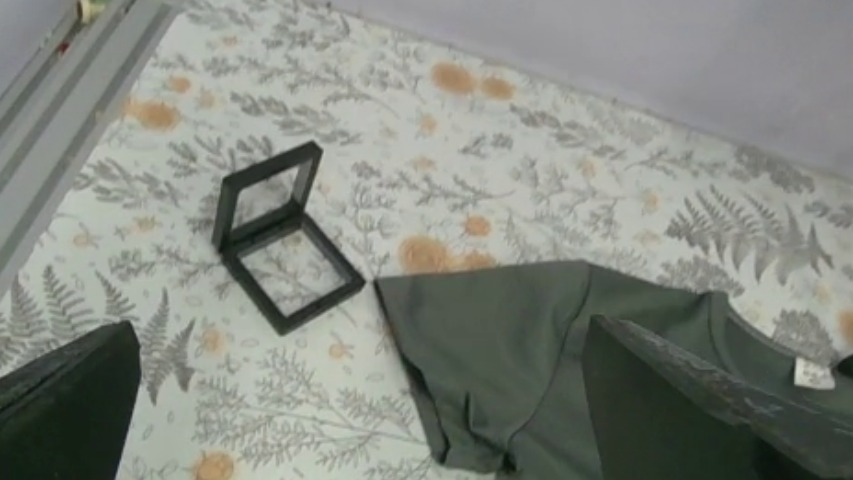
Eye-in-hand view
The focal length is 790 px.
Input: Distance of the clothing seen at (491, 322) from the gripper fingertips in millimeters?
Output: 388
